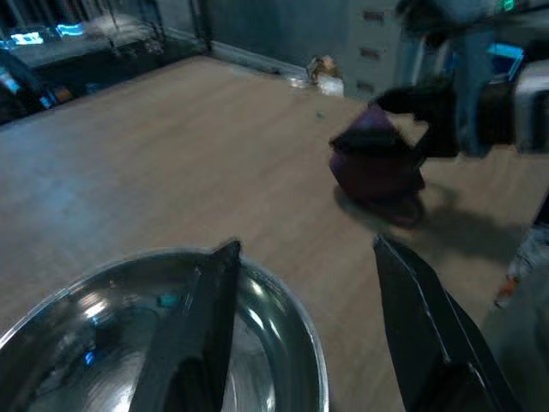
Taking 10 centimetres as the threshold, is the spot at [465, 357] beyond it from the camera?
no
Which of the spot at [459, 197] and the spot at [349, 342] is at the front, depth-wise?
the spot at [349, 342]
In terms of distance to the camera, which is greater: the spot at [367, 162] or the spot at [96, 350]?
the spot at [367, 162]
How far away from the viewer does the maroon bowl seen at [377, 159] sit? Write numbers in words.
thirty-one centimetres
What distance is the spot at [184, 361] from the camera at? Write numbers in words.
six centimetres
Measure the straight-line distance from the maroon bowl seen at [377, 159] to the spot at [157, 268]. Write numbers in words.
twenty-one centimetres
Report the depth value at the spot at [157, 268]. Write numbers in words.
twenty-three centimetres
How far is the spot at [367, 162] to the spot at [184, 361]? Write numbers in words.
twenty-nine centimetres
